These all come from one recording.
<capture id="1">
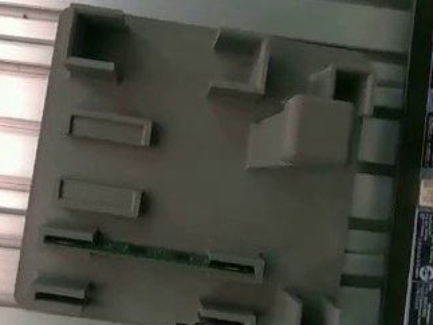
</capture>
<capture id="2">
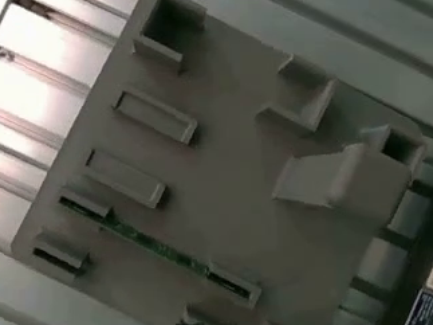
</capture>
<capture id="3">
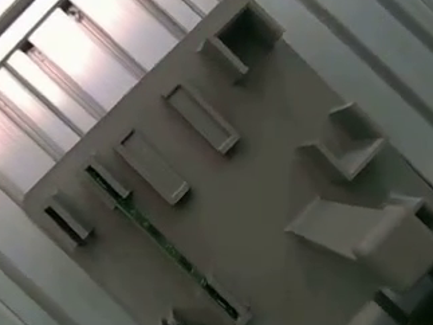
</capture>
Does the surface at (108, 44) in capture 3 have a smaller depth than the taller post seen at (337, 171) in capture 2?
no
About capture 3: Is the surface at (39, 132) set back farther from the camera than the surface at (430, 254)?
yes
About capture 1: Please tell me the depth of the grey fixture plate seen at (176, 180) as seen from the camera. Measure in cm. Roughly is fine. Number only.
36
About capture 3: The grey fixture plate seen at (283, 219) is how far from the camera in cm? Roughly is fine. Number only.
37
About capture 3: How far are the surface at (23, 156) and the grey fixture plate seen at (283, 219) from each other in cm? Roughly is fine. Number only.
18
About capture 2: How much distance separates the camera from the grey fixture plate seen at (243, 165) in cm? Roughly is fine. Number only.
37
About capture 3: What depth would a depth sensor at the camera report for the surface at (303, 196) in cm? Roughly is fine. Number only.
37
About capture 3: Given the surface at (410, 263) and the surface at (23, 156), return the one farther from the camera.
surface at (23, 156)
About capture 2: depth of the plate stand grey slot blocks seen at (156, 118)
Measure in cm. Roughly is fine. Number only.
35
